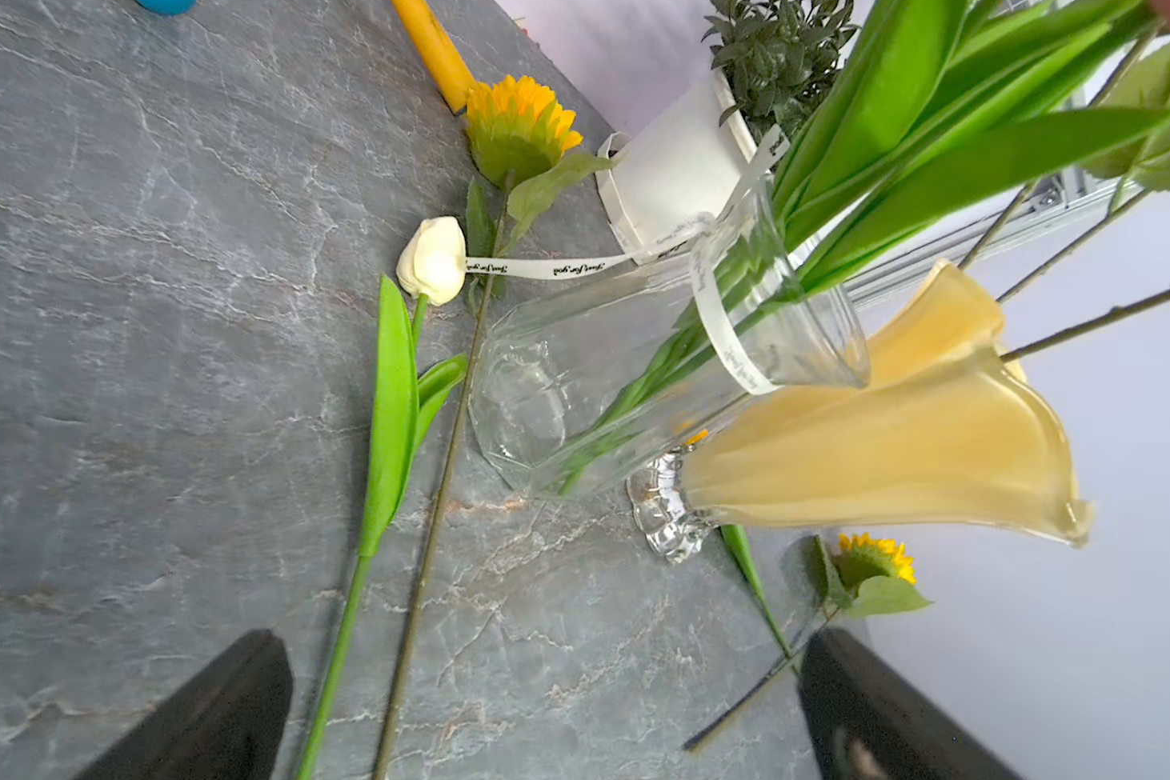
The white tulip has a width of 3.4 cm.
Between the white tulip and the table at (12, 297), the one closer to the camera is the table.
